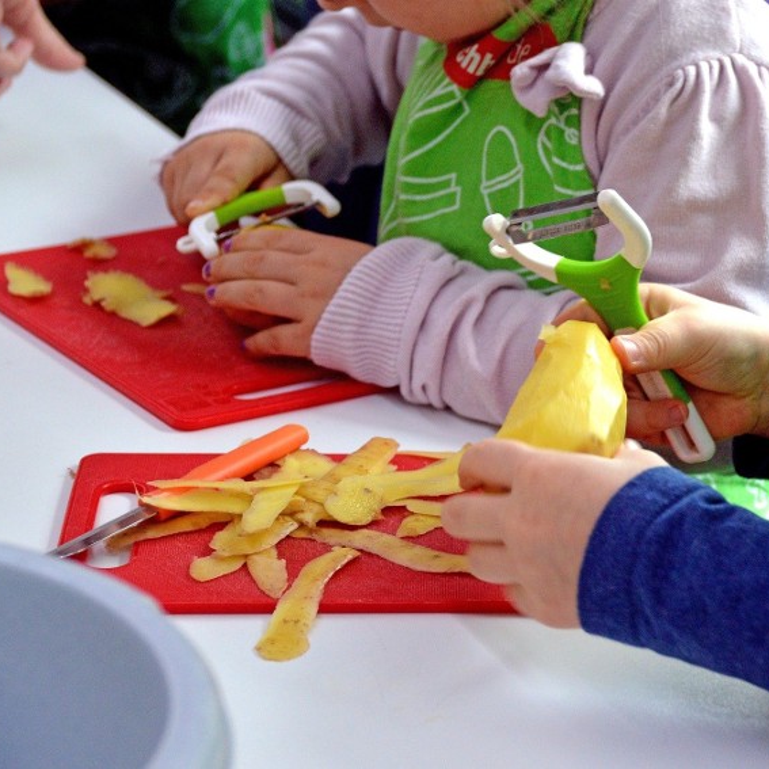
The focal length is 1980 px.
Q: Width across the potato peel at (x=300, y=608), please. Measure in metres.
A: 0.019m.
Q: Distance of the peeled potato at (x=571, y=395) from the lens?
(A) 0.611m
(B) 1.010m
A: B
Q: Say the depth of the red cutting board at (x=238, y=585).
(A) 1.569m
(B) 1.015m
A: B
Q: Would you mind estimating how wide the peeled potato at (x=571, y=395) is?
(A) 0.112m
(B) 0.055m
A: B
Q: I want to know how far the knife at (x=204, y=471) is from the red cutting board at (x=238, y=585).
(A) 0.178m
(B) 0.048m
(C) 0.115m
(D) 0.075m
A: C
